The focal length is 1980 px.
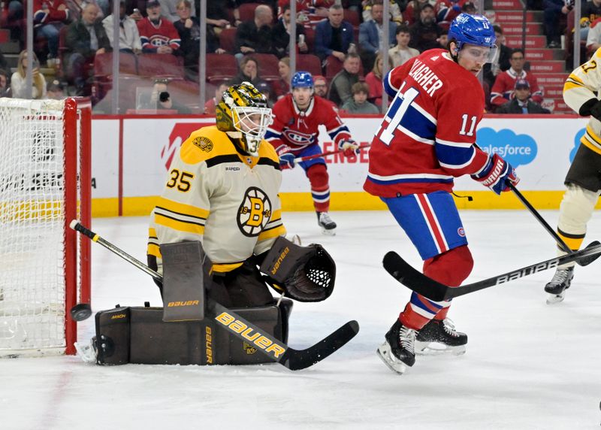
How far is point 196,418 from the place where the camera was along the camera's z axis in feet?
17.8

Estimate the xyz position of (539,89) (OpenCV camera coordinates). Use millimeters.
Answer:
(2089, -1092, 17281)

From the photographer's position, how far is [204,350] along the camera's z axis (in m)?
6.55

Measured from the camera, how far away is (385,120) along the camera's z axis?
21.9 feet

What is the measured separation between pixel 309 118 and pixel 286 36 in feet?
8.13

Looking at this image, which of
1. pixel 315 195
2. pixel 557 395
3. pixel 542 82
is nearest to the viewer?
pixel 557 395

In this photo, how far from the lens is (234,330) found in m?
6.30

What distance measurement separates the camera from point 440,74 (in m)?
6.30

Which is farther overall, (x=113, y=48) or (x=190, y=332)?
(x=113, y=48)

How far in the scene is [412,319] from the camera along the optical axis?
652cm

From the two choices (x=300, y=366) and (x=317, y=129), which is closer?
(x=300, y=366)

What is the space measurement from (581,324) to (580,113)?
1.00m

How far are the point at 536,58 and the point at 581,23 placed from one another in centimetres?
52

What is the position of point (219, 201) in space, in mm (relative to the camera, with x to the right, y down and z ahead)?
(-272, -47, 6672)

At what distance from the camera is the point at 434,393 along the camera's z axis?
601cm

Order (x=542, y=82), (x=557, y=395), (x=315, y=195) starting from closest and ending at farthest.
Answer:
(x=557, y=395)
(x=315, y=195)
(x=542, y=82)

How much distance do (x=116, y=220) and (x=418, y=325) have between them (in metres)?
8.17

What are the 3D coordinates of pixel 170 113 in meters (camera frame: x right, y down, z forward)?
(-1.03, -0.80, 15.61)

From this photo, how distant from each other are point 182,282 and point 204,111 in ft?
32.1

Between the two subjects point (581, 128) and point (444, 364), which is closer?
point (444, 364)

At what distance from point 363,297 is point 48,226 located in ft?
8.54

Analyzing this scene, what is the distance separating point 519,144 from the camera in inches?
637

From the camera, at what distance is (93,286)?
381 inches
